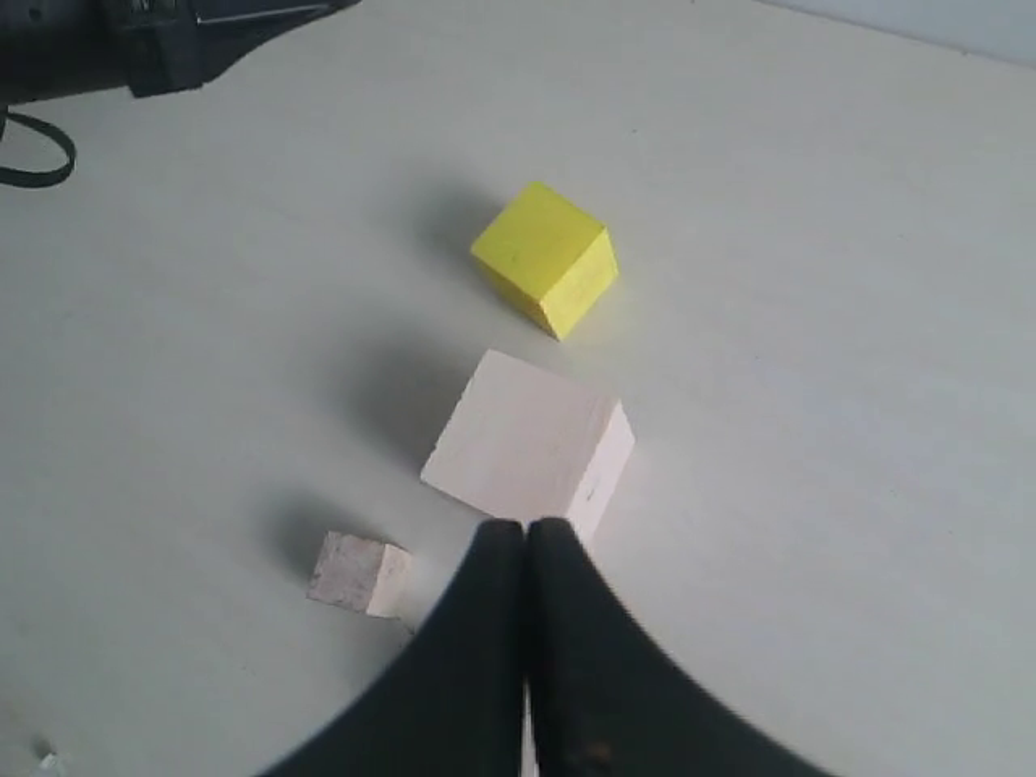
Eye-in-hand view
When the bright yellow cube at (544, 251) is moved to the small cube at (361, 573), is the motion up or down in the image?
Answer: down
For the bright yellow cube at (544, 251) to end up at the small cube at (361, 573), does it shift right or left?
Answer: left
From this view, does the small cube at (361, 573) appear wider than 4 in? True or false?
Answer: false
